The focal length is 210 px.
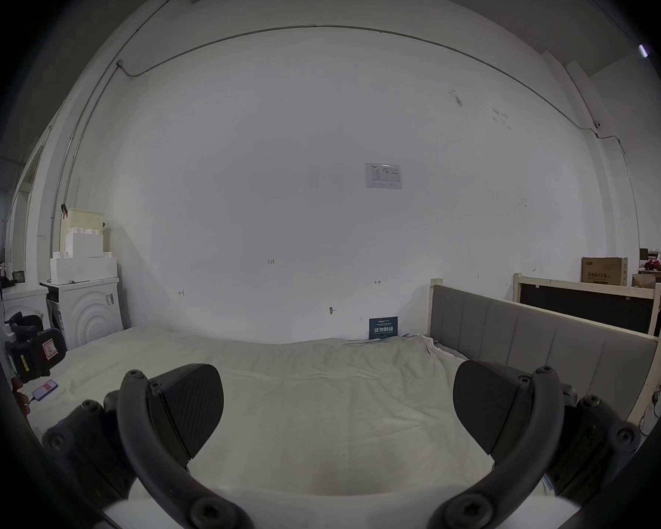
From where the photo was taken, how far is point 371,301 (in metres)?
1.19

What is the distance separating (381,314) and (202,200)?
1.30 metres

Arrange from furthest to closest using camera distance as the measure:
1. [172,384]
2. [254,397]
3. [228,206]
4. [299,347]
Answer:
[228,206], [299,347], [254,397], [172,384]

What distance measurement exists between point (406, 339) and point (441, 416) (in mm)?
643

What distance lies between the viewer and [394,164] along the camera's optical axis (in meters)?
1.17

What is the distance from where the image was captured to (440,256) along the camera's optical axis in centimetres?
119.9

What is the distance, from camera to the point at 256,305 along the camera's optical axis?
1166 mm

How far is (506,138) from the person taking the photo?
1.19 metres

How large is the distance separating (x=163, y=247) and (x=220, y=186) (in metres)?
0.58

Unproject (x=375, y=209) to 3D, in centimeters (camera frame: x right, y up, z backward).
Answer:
(26.0, 31.8, -117.9)

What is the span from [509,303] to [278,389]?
853mm

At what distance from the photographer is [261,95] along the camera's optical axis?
1.11m

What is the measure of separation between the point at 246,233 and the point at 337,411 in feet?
3.30

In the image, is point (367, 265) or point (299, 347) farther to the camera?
point (367, 265)

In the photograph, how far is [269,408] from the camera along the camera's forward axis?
0.55m

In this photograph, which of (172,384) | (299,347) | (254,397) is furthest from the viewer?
(299,347)

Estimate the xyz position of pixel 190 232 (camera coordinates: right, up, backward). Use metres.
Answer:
(-0.884, 0.194, -1.140)

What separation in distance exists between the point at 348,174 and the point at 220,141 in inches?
34.88

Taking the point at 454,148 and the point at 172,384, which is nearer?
the point at 172,384

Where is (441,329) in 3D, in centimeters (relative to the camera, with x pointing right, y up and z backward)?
(56.5, -34.1, -95.5)

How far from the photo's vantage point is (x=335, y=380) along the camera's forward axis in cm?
72.2

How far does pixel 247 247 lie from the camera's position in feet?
3.79

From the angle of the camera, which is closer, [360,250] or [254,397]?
[254,397]
